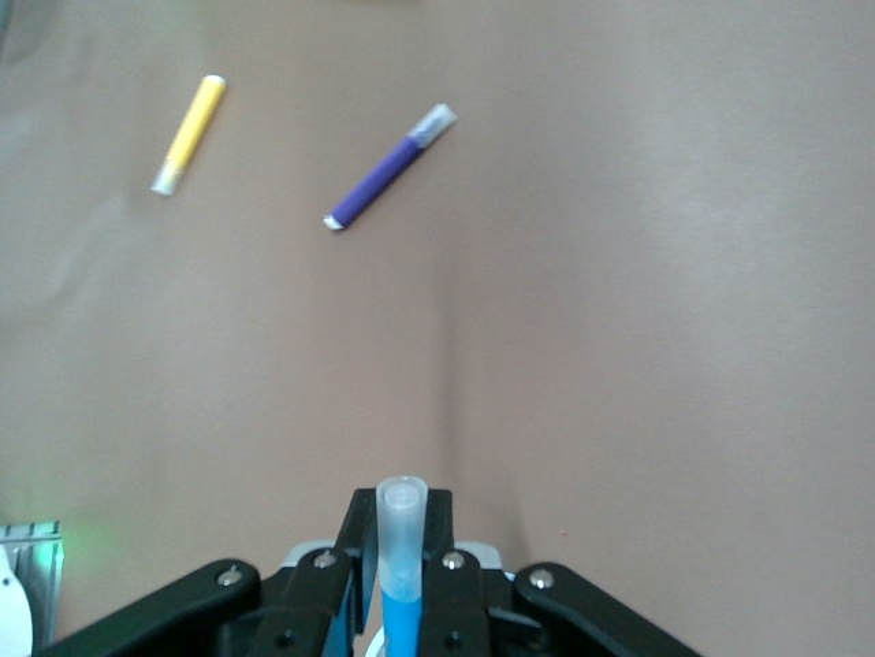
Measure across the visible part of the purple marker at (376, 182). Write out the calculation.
Real size ≈ 13.6 cm
Edges: (330, 229), (451, 108)
Apparent size = √((451 − 330)² + (229 − 108)²) = 171 px
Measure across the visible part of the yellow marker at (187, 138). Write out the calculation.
Real size ≈ 13.5 cm
Edges: (161, 194), (218, 75)
Apparent size = √((218 − 161)² + (194 − 75)²) = 132 px
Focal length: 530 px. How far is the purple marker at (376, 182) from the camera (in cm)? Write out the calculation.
Distance = focal length × real size / apparent size = 530 × 13.6 / 171 = 42.2 cm
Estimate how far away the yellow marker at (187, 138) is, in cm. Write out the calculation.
Distance = focal length × real size / apparent size = 530 × 13.5 / 132 = 54.2 cm
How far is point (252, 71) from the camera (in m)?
0.53
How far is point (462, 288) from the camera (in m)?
0.38
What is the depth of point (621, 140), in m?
0.36
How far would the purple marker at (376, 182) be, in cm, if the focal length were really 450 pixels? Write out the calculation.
Distance = focal length × real size / apparent size = 450 × 13.6 / 171 = 35.8 cm
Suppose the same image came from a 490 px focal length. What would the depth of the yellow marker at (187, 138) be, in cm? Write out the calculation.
Distance = focal length × real size / apparent size = 490 × 13.5 / 132 = 50.1 cm
